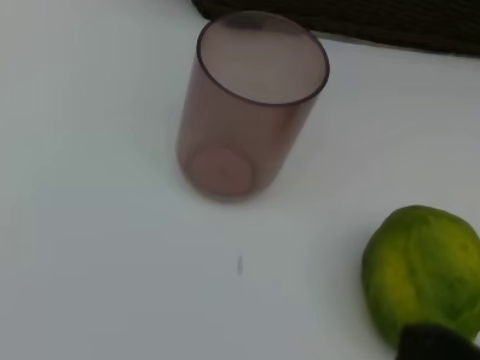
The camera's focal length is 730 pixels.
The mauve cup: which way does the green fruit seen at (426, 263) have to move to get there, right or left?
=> left
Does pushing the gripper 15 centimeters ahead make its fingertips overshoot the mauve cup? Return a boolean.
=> false
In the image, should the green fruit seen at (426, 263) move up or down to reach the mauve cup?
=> up
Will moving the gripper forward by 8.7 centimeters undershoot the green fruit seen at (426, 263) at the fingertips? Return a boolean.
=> true
